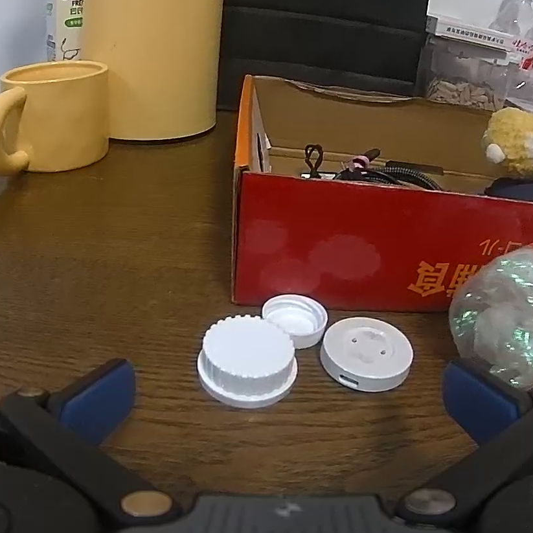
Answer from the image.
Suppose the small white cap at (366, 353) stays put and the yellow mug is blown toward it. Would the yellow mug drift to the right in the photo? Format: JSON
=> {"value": "yes"}
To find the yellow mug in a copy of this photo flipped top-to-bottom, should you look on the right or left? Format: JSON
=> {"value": "left"}
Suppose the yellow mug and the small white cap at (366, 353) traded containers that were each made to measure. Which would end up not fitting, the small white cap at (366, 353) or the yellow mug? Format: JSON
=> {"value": "the yellow mug"}
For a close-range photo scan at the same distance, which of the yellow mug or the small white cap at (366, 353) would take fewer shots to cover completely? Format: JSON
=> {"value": "the small white cap"}
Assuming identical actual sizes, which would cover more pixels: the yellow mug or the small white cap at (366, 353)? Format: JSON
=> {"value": "the small white cap"}
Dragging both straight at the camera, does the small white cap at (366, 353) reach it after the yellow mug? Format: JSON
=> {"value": "no"}
